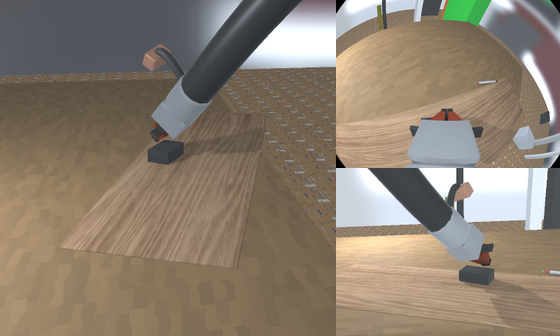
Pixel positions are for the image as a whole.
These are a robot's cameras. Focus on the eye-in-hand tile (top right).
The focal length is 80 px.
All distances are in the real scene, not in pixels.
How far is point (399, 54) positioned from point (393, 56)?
18 millimetres

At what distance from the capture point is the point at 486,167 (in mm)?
114

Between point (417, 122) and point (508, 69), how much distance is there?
0.477 meters

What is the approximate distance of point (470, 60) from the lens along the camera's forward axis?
0.957ft

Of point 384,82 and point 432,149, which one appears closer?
point 432,149

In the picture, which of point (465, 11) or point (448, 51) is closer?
point (448, 51)

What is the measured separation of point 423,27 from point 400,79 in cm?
33.5

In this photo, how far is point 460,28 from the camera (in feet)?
1.517

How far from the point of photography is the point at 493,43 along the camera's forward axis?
0.503m

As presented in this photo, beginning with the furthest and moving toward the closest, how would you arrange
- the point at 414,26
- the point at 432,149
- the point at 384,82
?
the point at 414,26, the point at 384,82, the point at 432,149

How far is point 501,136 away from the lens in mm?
168

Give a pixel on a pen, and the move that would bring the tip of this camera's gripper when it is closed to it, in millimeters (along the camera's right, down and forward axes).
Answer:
[486,82], offset (126, -55, 104)

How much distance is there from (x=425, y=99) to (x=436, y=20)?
1.764ft

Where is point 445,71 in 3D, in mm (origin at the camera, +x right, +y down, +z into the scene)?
(-6, -34, 228)

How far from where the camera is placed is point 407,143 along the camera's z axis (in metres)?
0.115

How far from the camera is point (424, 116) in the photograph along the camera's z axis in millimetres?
154

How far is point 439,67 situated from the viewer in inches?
9.09

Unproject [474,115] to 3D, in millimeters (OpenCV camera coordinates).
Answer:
(65, 77, 184)
